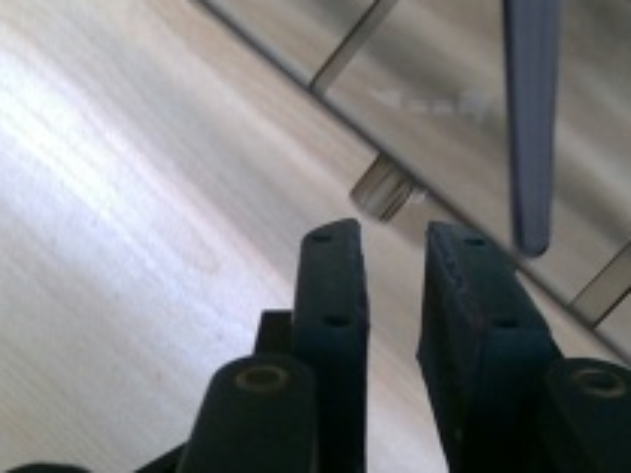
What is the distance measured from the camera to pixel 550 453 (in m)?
0.066

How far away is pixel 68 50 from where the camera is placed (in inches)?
8.37

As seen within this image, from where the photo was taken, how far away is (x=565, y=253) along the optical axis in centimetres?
20.4

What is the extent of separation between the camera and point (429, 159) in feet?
0.674

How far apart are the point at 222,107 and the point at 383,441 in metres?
0.119

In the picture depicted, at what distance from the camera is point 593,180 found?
0.662 ft

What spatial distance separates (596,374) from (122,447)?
18.6 centimetres

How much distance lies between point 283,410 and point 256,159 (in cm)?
15.1

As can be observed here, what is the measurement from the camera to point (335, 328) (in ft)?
0.245

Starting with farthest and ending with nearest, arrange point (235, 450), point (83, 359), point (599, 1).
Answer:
point (83, 359)
point (599, 1)
point (235, 450)

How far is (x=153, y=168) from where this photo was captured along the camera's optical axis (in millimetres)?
213

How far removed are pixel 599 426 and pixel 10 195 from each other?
7.99 inches

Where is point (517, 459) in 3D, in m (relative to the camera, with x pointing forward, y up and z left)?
(0.077, -0.027, -0.024)

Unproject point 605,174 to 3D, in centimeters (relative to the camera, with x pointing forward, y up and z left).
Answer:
(20.1, 1.9, -9.0)

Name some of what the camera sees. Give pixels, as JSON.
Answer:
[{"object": "grey handle", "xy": [535, 59]}]

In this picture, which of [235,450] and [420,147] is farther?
[420,147]

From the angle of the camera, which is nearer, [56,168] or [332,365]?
[332,365]

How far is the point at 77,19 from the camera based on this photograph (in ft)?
0.694
